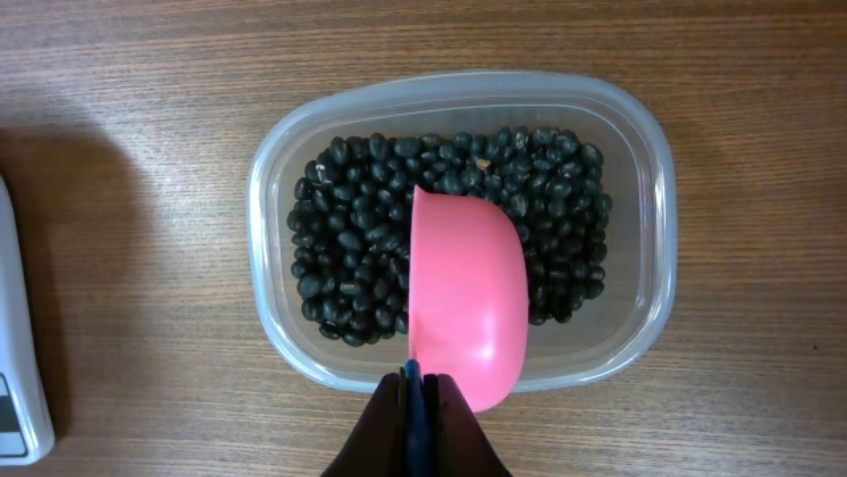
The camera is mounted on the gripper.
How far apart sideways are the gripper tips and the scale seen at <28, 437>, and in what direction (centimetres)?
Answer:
left: 23.0
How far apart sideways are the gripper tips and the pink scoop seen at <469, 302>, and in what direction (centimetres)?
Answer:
right: 1.4
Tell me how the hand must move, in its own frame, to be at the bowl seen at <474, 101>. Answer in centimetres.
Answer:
right: 2.0, up: 5.1, forward: 9.5
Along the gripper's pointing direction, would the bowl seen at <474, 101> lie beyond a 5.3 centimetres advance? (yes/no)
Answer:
yes
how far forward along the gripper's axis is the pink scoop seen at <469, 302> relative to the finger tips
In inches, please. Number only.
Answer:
1.2
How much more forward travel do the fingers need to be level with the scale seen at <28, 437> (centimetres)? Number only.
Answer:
10.5
